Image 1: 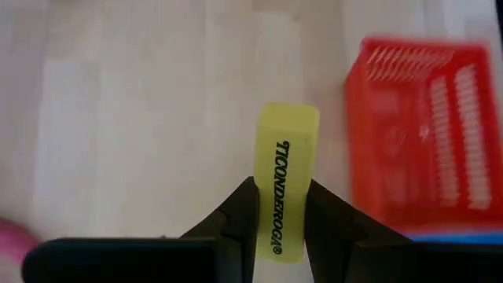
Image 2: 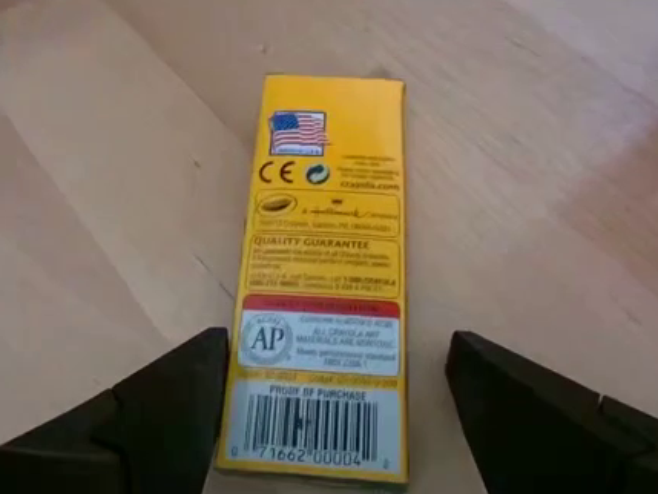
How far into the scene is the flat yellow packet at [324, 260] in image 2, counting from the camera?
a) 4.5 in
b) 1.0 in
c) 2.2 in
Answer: a)
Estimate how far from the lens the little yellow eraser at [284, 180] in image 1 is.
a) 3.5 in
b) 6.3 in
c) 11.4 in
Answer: a)
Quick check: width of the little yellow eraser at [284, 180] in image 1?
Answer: 0.8 in
